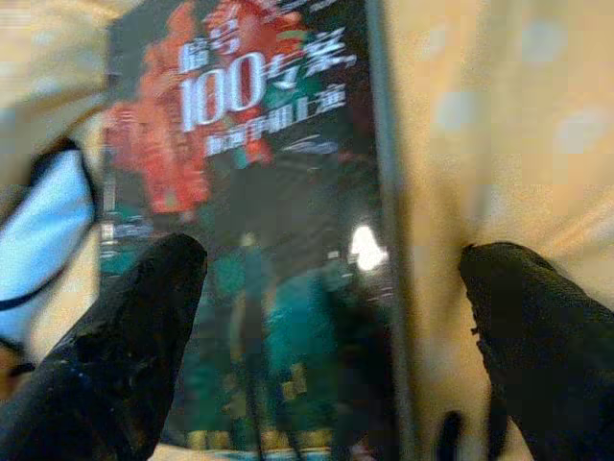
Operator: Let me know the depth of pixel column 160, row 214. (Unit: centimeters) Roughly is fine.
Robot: 17 cm
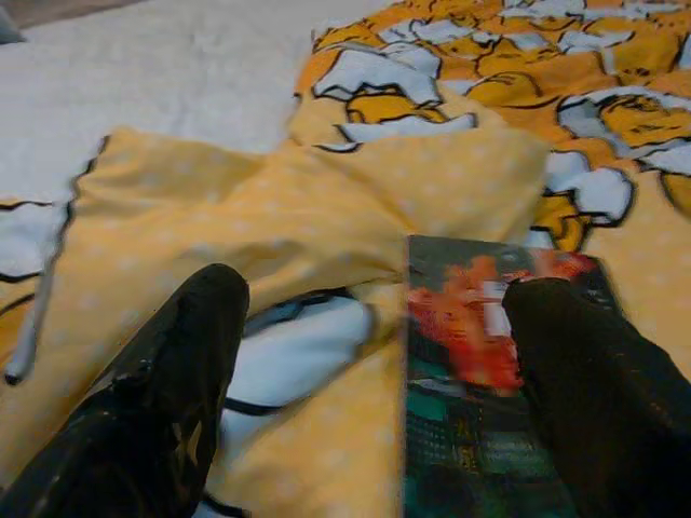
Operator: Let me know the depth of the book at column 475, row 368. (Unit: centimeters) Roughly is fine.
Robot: 26 cm
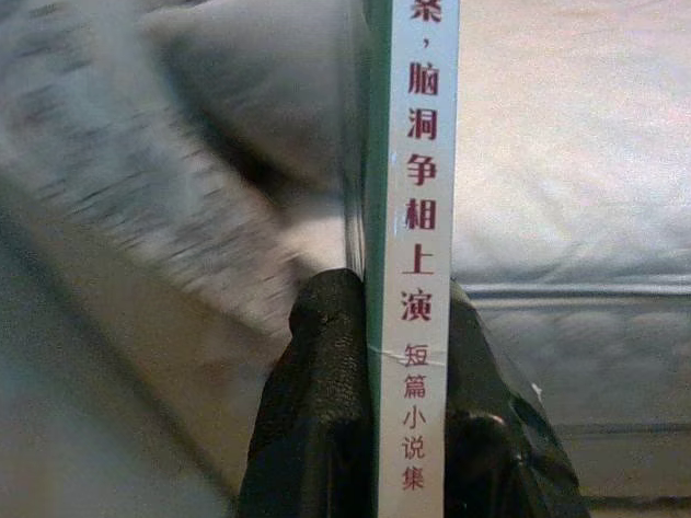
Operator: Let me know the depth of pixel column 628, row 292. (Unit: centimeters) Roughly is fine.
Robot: 46 cm
